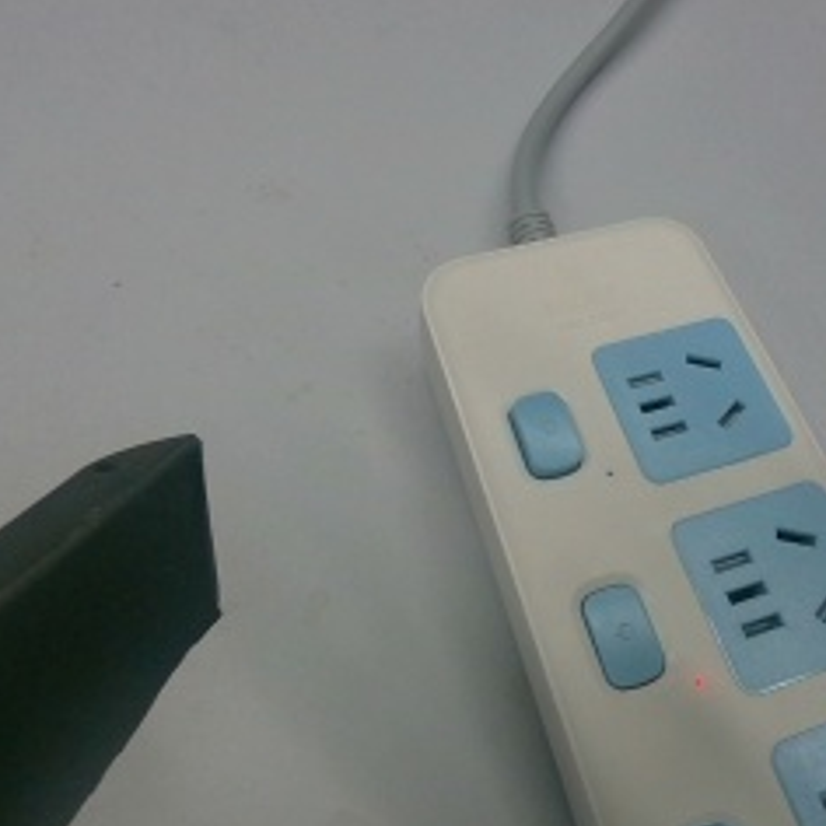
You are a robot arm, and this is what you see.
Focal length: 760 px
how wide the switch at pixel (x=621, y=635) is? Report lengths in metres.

I'd put it at 0.010 metres.

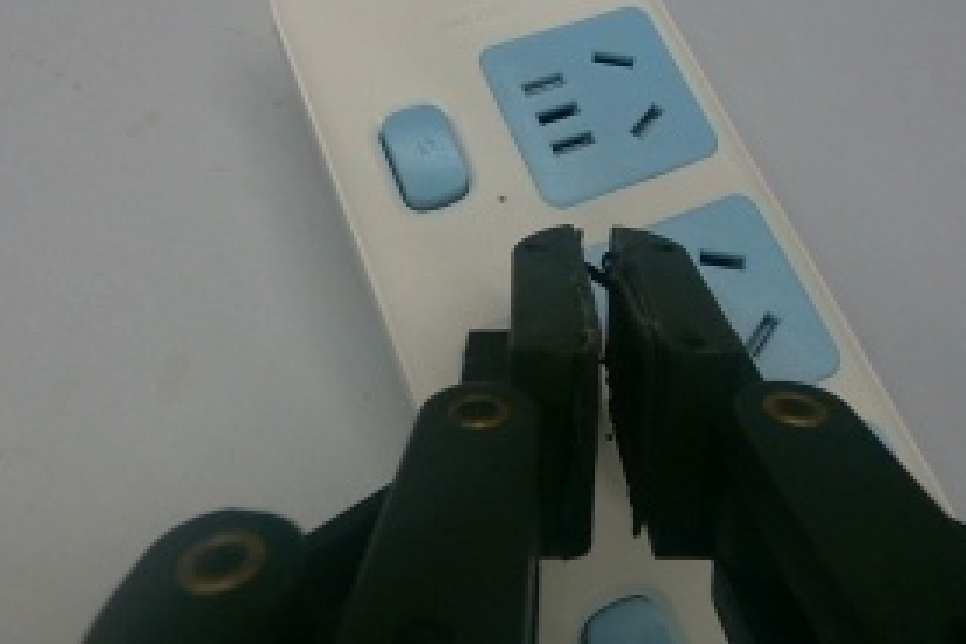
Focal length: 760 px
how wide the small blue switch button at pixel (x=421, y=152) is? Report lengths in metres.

I'd put it at 0.012 metres.

